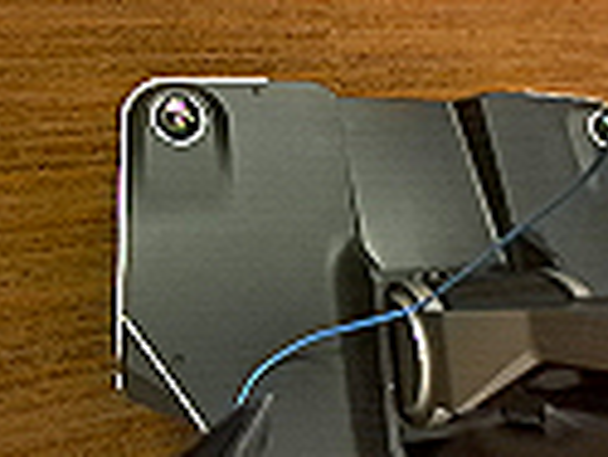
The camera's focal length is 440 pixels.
Does the spot at [406, 182] appear closer to the camera than the dark plate at [245, 230] in this picture?
nope

Which object has the greater depth, the spot at [483, 367] or the spot at [265, 172]?
the spot at [265, 172]

Could you estimate how far the spot at [143, 119] is from the camera? No need to be exact. Don't use digits.
four hundred forty millimetres

